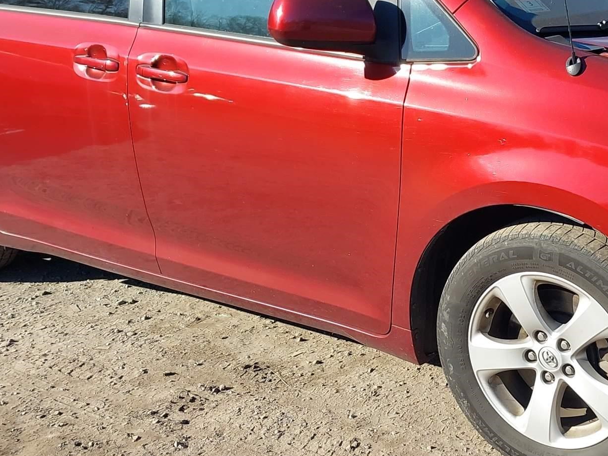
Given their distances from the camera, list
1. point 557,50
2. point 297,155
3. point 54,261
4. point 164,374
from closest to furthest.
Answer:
point 557,50 → point 297,155 → point 164,374 → point 54,261

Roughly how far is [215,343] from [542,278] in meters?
1.66

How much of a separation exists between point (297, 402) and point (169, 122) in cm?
106

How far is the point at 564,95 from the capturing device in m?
2.52

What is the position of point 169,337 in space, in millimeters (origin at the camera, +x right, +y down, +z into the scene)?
(-530, 433, 4038)

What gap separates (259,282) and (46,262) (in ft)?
6.63

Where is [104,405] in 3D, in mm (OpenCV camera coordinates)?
(-679, 610, 3528)

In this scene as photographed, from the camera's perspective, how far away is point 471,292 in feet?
9.15

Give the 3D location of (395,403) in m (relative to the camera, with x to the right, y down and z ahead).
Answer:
(0.31, 0.60, 3.35)

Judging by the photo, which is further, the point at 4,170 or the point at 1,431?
the point at 4,170

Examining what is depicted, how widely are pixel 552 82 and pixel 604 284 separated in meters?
0.56

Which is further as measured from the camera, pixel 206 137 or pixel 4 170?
pixel 4 170

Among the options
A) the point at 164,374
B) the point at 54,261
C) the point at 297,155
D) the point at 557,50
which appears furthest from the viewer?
the point at 54,261

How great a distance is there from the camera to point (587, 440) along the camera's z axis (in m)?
2.67

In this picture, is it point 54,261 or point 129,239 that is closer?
point 129,239

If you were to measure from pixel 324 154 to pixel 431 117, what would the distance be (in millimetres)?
416

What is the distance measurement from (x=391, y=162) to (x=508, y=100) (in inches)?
16.8

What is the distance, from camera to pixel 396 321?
3.05m

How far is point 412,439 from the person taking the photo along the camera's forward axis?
3109 millimetres

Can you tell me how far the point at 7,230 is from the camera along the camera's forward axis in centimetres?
444

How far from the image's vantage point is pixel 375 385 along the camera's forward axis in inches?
137

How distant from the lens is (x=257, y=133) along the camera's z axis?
320 cm

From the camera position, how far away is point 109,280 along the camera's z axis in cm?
476
